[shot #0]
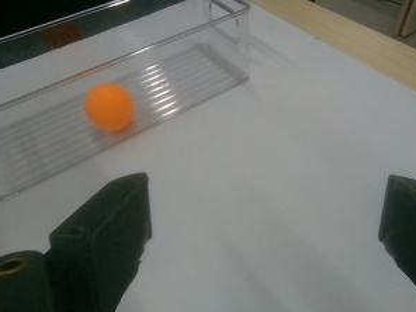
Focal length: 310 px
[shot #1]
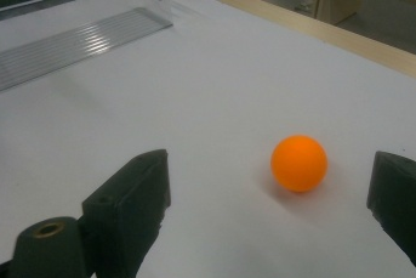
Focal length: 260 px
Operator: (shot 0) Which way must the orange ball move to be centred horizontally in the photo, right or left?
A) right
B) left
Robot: A
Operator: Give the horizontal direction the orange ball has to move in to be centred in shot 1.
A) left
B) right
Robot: A
